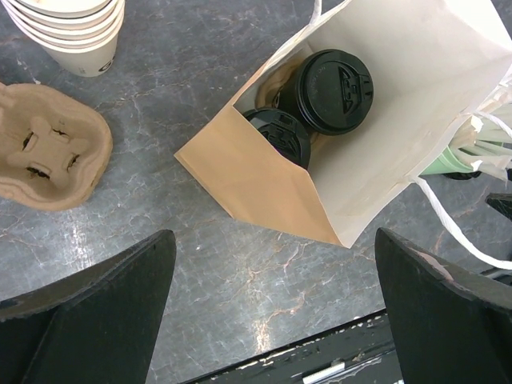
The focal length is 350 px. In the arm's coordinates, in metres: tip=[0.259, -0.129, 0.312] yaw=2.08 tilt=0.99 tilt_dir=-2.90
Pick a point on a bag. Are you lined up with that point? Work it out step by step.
Bag: pixel (434, 47)
Spot straight below the gripper: (184, 221)
Gap right in the picture: about 0.183 m
Gap up in the picture: about 0.153 m
Picture right, in the arm's axes = (cos(yaw), sin(yaw)) = (cos(2.08), sin(2.08)) = (-0.487, 0.873)
Picture up, in the arm's axes = (-sin(yaw), cos(yaw)) = (-0.873, -0.487)
Move = gap right * picture right + gap up * picture up = 0.183 * (-0.487, 0.873) + 0.153 * (-0.873, -0.487) = (-0.223, 0.085) m
New position = tip + move = (0.259, -0.129) + (-0.223, 0.085) = (0.036, -0.044) m
Distance to move = sqrt((-0.223)^2 + 0.085^2) = 0.239 m
Lined up (within 0.02 m)? 0.239 >= 0.02, so no
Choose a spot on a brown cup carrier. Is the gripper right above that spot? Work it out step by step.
Brown cup carrier: pixel (29, 138)
Spot straight below the gripper: (184, 221)
Gap right in the picture: about -0.157 m
Gap up in the picture: about 0.086 m
Picture right, in the arm's axes = (cos(yaw), sin(yaw)) = (cos(2.08), sin(2.08)) = (-0.487, 0.873)
Picture up, in the arm's axes = (-sin(yaw), cos(yaw)) = (-0.873, -0.487)
Move = gap right * picture right + gap up * picture up = -0.157 * (-0.487, 0.873) + 0.086 * (-0.873, -0.487) = (0.001, -0.179) m
New position = tip + move = (0.259, -0.129) + (0.001, -0.179) = (0.260, -0.308) m
Distance to move = sqrt(0.001^2 + (-0.179)^2) = 0.179 m
Lined up (within 0.02 m)? 0.179 >= 0.02, so no
